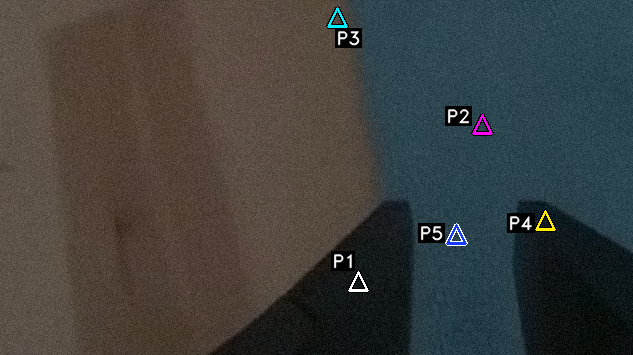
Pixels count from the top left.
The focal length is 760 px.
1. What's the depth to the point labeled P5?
151 millimetres.
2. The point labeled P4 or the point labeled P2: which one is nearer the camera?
The point labeled P4.
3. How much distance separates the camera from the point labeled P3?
181 millimetres.
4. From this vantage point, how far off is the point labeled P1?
79 millimetres.
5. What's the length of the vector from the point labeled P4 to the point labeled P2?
64 millimetres.
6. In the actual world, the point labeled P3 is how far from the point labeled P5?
62 millimetres.
